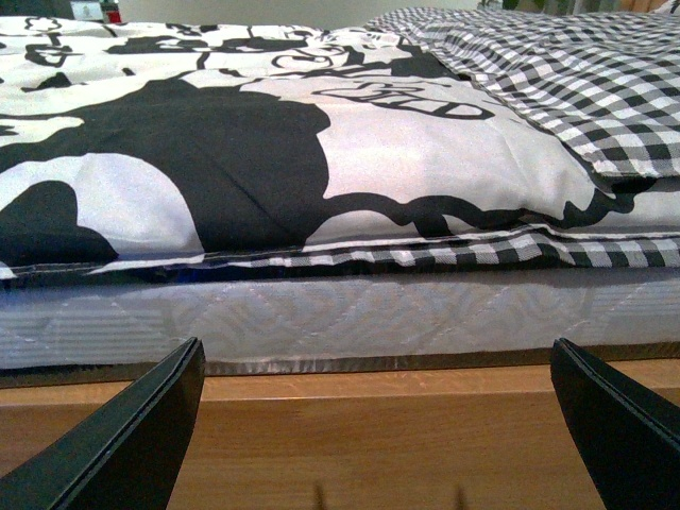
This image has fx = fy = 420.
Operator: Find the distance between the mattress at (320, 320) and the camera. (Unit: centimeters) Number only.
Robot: 22.0
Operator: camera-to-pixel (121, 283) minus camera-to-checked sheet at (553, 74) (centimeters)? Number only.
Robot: -14.3
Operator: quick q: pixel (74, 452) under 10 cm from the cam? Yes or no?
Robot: yes
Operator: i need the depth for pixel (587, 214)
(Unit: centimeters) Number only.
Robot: 21.1
